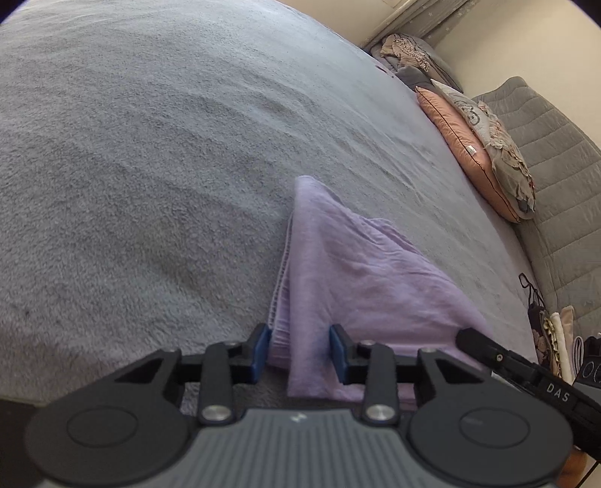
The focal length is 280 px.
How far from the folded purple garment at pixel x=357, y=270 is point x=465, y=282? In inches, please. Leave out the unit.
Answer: 11.5
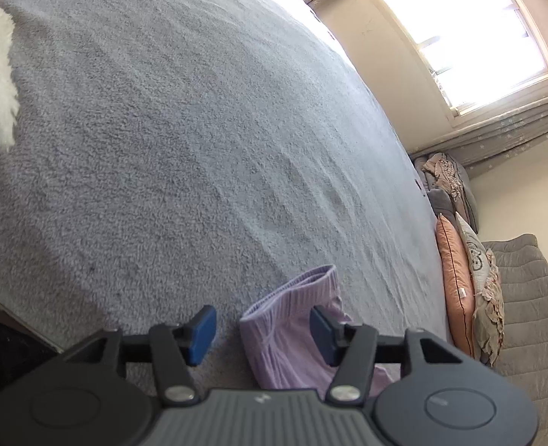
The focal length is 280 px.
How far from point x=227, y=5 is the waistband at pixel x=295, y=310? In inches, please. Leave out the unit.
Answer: 19.5
